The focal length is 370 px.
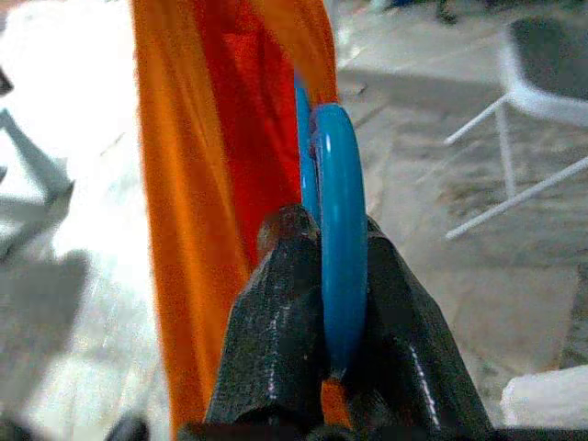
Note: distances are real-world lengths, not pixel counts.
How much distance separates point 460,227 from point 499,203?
202mm

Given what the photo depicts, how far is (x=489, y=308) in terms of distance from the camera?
831 mm

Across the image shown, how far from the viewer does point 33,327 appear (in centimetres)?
83.2

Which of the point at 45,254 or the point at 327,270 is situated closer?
the point at 327,270

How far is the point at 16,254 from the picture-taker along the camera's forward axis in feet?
3.095

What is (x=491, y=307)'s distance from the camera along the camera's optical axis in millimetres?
832

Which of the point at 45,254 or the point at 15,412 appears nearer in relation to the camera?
the point at 15,412

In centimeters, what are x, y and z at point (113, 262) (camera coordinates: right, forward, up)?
(-44.7, 92.4, -11.5)

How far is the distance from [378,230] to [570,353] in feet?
3.088

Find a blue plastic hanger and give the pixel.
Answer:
[338,230]

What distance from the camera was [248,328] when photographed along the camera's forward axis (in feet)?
0.189

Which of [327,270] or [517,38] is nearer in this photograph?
[327,270]

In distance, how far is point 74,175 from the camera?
3.678 feet

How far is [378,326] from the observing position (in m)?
0.058

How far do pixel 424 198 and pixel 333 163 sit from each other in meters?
1.032

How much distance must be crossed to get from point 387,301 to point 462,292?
2.910 feet

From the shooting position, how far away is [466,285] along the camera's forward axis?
86.1cm

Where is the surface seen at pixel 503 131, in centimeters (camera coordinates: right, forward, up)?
(54.3, 96.3, 21.8)
